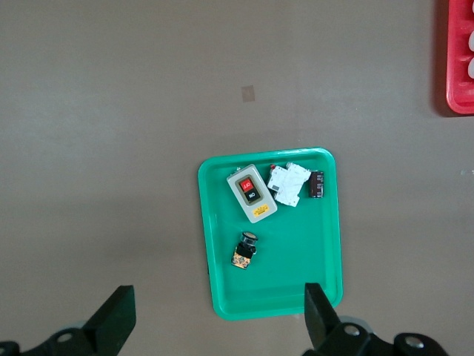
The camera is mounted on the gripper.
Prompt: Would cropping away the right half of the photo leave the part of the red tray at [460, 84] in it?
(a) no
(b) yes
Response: a

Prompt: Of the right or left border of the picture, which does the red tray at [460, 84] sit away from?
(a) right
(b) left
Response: b

